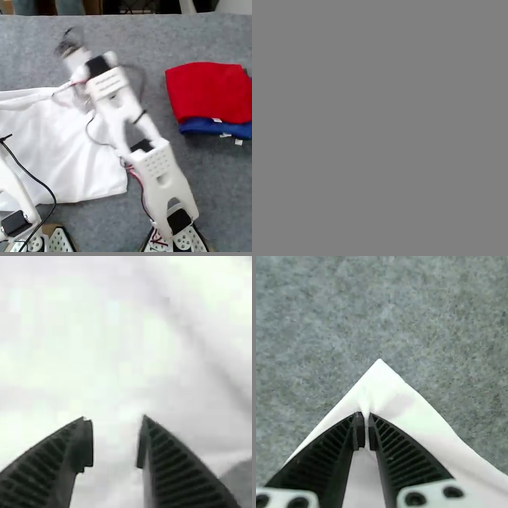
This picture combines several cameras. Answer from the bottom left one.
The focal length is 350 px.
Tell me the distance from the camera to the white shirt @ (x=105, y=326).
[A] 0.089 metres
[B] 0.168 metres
B
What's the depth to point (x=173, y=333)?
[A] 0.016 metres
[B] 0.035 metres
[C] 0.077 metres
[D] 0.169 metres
D
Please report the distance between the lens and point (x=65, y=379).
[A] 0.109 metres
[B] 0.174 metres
B
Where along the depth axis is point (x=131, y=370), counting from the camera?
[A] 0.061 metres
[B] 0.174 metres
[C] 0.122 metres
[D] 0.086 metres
B
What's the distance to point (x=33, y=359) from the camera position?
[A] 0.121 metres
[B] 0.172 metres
B
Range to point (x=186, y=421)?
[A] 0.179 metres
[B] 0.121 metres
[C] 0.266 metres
A
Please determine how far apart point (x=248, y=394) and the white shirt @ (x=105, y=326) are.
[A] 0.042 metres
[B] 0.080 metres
B
